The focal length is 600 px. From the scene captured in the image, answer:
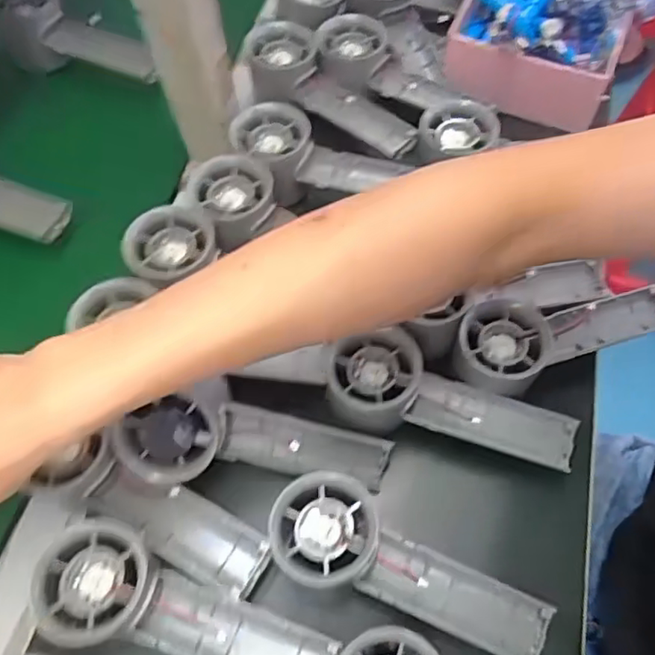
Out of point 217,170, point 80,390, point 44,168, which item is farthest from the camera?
point 44,168

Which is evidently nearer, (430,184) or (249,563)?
(430,184)

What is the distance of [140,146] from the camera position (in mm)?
591

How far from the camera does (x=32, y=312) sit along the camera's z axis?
1.889 ft

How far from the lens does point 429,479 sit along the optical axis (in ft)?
1.35

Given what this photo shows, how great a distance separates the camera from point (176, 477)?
346 millimetres

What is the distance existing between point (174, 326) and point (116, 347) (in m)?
0.03

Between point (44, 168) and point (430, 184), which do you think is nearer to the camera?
point (430, 184)

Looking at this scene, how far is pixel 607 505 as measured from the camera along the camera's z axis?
1.700 ft

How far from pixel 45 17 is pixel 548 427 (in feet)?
1.74

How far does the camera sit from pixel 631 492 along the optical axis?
1.699ft

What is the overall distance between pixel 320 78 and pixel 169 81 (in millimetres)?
122

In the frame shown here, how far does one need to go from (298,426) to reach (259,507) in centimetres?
6.7

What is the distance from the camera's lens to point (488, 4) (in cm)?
54.2

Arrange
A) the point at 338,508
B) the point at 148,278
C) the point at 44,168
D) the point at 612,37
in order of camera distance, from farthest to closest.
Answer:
the point at 44,168, the point at 612,37, the point at 148,278, the point at 338,508

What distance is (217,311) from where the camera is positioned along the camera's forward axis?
27.4 cm

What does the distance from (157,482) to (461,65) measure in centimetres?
39.9

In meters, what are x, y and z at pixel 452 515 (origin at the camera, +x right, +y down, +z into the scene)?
(0.085, 0.129, 0.397)

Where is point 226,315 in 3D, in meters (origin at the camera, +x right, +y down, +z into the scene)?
(-0.045, -0.005, 0.274)

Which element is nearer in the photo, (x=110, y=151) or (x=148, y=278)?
(x=148, y=278)

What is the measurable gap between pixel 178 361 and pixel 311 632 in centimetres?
16.1

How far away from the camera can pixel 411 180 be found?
0.29 m

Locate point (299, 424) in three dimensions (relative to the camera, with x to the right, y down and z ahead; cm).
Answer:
(-1.6, 6.0, 36.4)
